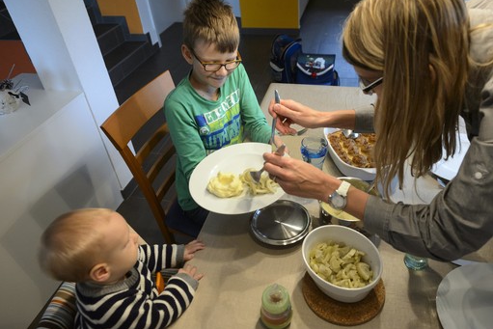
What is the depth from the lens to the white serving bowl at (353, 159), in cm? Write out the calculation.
Opposite edges: (325, 128), (373, 182)
Physical size parallel to the image plane ≈ 26.8 cm
Size in the image = √((373 - 325)² + (182 - 128)²) = 72 px
Focal length ≈ 360 px
Distance from the camera = focal length · physical size / size in the image = 360 · 26.8 / 72 = 134.0 cm
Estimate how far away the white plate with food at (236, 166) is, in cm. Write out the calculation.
Opposite edges: (189, 192), (285, 192)
Physical size parallel to the image plane ≈ 34.4 cm
Size in the image = 285 - 189 = 96 px
Distance from the camera = focal length · physical size / size in the image = 360 · 34.4 / 96 = 129.0 cm
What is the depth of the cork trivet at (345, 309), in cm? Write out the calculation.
Opposite edges: (302, 294), (385, 301)
Physical size parallel to the image plane ≈ 22.1 cm
Size in the image = √((385 - 302)² + (301 - 294)²) = 83 px
Distance from the camera = focal length · physical size / size in the image = 360 · 22.1 / 83 = 95.9 cm
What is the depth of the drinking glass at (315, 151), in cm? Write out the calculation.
Opposite edges: (321, 137), (321, 169)
Physical size parallel to the image plane ≈ 12.4 cm
Size in the image = 169 - 137 = 32 px
Distance from the camera = focal length · physical size / size in the image = 360 · 12.4 / 32 = 139.5 cm
